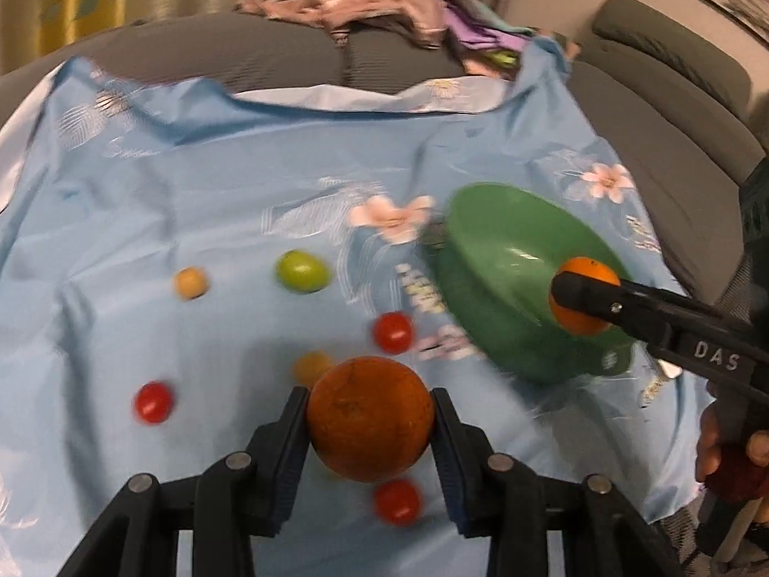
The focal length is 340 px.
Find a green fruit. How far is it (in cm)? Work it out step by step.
Location: (302, 272)
Edge pixels: (276, 262), (329, 283)
Size in the image = √((329 − 276)² + (283 − 262)²) = 57 px
True size ≈ 4.5 cm
Depth = focal length × true size ÷ size in the image = 340 × 4.5 ÷ 57 = 26.8 cm
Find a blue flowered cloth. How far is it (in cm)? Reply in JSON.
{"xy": [240, 182], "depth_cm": 34.8}
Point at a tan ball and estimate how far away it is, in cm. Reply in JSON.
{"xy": [191, 282], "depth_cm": 23.5}
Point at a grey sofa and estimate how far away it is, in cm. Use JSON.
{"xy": [273, 64], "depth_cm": 41.9}
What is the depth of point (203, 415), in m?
0.192
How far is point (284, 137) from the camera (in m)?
0.446
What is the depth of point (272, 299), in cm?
26.2
